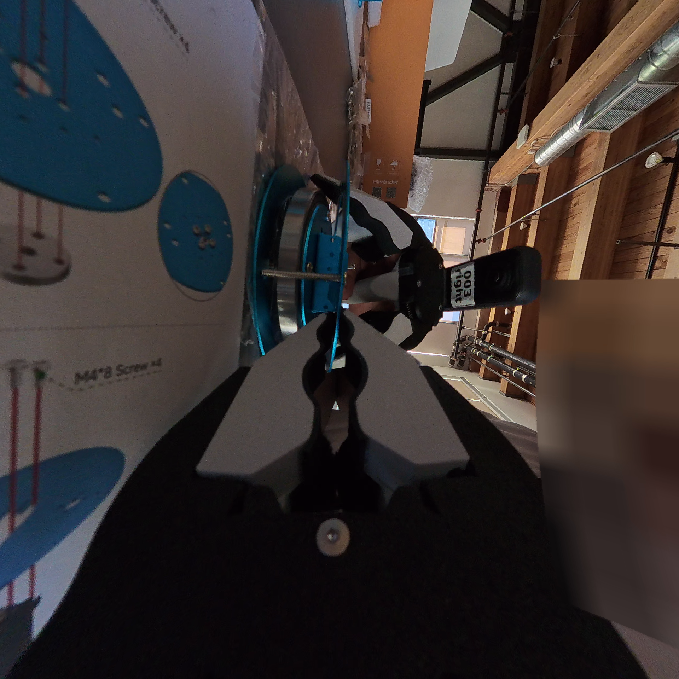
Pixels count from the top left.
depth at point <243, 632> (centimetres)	4
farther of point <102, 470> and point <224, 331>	point <224, 331>
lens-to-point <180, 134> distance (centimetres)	7
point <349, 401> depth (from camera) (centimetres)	45
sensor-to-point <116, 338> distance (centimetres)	6
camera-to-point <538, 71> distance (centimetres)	486
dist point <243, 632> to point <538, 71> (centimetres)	748
